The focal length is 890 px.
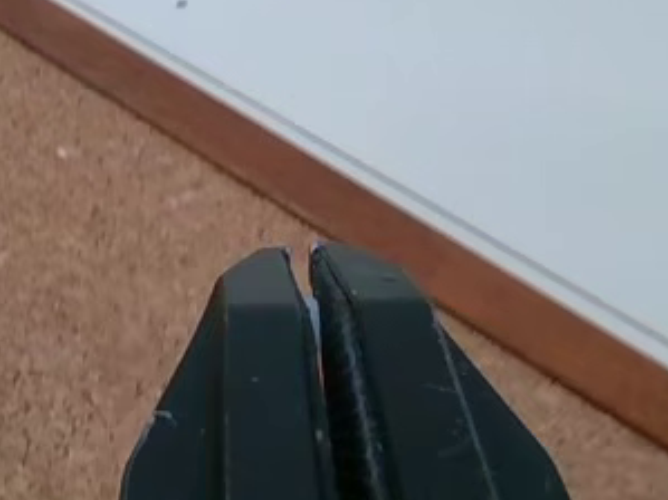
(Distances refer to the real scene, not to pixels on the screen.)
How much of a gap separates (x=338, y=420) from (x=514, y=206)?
0.162m

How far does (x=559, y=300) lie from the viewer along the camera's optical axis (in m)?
0.211

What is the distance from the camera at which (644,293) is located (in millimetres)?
220

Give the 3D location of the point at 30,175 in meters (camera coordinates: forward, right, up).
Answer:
(0.190, -0.068, 0.017)

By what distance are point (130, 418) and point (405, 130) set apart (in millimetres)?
120

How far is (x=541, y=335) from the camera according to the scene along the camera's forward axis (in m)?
0.188

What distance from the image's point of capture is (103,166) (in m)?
0.196

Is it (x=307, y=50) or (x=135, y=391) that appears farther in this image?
(x=307, y=50)

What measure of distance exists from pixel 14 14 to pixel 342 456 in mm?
191

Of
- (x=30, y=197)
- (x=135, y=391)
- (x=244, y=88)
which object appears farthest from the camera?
(x=244, y=88)

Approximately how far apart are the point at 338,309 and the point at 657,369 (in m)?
0.124

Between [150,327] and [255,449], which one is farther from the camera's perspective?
[150,327]

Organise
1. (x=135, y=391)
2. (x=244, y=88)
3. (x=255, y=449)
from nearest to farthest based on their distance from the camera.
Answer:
(x=255, y=449) → (x=135, y=391) → (x=244, y=88)

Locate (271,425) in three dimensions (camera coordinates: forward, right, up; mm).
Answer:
(67, -5, -13)

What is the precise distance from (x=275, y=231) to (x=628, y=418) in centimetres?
7.9

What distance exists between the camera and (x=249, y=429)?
66 millimetres

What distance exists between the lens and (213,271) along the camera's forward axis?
183 mm

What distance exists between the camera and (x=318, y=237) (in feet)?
0.641

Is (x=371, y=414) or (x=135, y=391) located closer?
(x=371, y=414)

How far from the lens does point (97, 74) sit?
21.5 cm

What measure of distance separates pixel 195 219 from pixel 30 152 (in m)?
0.042

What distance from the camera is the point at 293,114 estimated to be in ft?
0.780

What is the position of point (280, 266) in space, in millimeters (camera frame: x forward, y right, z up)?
(90, -6, -2)
